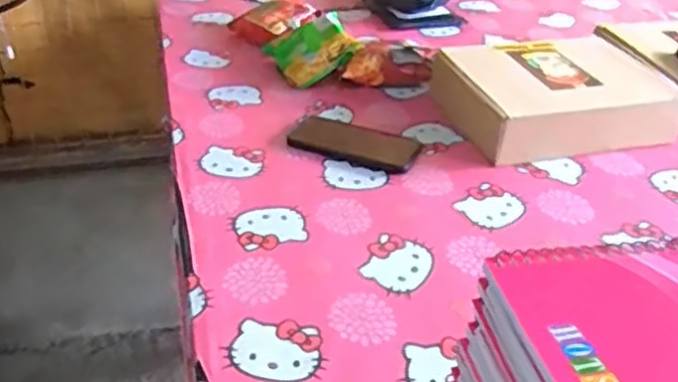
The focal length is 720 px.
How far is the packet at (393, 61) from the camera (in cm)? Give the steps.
Endpoints: (346, 64), (431, 73)
True size ≈ 12.8 cm
Size in pixels = √((431 - 346)² + (73 - 64)²) = 85 px
Depth = focal length · true size / size in pixels = 720 · 12.8 / 85 = 108.4 cm
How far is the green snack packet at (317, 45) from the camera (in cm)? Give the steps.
Endpoints: (283, 78), (355, 38)
True size ≈ 12.4 cm
Size in pixels = √((355 - 283)² + (78 - 38)²) = 82 px
Depth = focal length · true size / size in pixels = 720 · 12.4 / 82 = 108.9 cm
